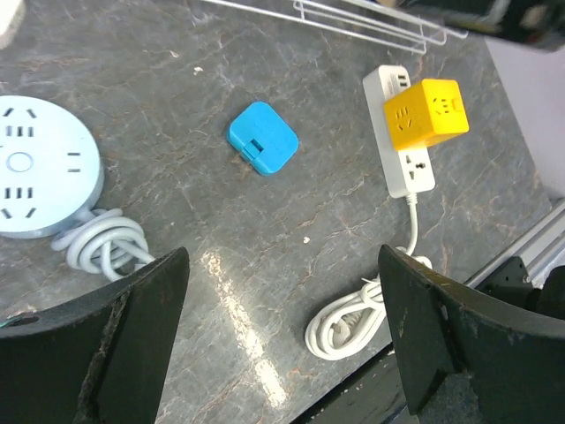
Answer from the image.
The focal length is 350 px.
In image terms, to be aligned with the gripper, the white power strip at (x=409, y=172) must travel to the left.
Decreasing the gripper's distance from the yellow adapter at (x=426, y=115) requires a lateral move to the right.
